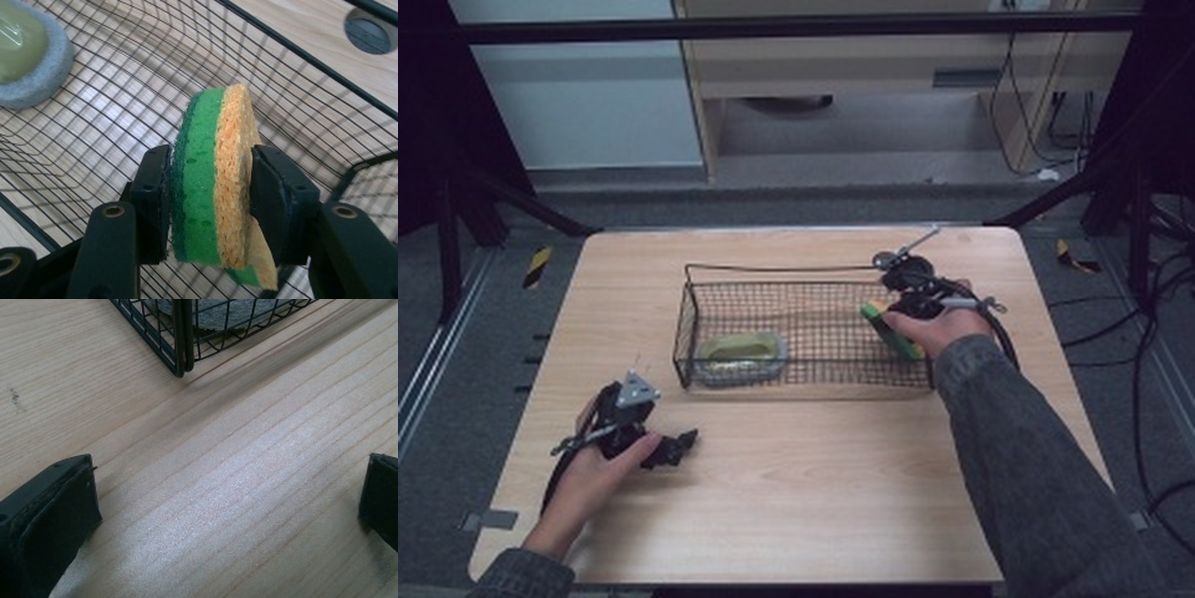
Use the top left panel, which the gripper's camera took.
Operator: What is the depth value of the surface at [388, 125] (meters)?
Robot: 0.210
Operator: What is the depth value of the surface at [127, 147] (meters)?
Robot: 0.200
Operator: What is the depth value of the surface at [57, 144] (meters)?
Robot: 0.200
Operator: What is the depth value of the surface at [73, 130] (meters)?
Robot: 0.203
